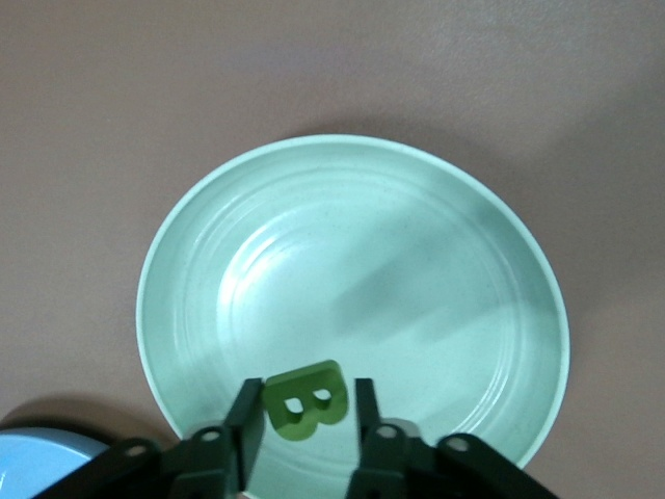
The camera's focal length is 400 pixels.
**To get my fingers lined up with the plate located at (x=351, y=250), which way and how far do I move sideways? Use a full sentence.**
Lining my fingers up with the plate located at (x=351, y=250) takes a sideways move of 1.9 cm right.

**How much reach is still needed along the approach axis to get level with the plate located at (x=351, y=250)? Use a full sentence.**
Along the tool axis, the plate located at (x=351, y=250) sits beyond the tool tip by 4.4 cm.

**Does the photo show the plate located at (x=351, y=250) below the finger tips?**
No.

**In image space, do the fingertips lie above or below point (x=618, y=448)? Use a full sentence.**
The fingertips appear above point (x=618, y=448) in the picture.

